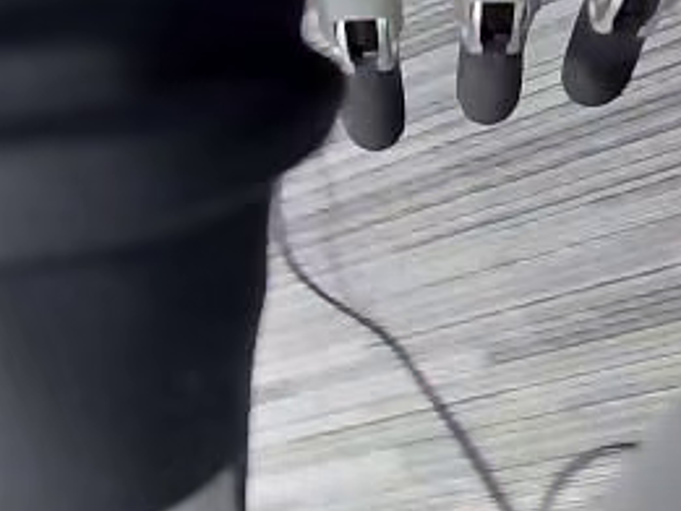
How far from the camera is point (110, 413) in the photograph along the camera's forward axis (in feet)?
0.222

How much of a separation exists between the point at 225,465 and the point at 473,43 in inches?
4.47

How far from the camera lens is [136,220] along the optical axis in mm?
61

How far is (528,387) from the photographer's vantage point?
73.0 cm

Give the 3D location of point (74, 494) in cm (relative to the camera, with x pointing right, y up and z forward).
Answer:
(-2.3, -2.1, 6.9)

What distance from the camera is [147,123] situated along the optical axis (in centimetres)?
5.8

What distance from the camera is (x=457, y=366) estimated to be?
2.454ft

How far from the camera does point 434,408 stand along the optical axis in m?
0.766

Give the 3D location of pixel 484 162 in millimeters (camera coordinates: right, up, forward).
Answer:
(132, 85, 723)

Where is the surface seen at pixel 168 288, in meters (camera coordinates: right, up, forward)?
(-0.014, -0.003, 0.066)

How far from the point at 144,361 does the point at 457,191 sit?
683 mm

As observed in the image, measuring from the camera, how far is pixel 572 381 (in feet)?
2.349

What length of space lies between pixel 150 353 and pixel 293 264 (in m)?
0.734

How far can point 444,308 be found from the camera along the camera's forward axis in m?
0.748

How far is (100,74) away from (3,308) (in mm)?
20

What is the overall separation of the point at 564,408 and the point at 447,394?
11.1 centimetres

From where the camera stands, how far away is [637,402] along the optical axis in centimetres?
69.6

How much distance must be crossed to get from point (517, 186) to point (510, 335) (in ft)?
0.457
